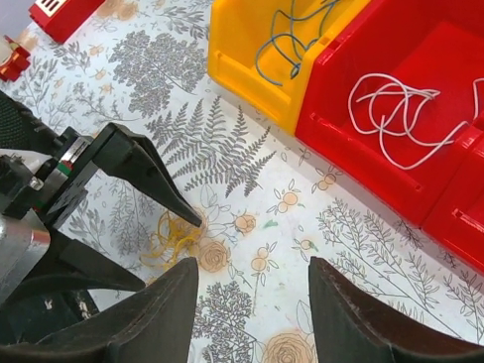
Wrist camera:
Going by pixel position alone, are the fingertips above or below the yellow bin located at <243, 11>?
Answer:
In the image, the fingertips are below the yellow bin located at <243, 11>.
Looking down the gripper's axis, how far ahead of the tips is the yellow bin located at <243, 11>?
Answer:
27.6 cm along the approach axis.
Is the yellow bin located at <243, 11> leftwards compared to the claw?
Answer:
Yes.
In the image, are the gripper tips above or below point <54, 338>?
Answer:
The gripper tips appear above point <54, 338> in the image.
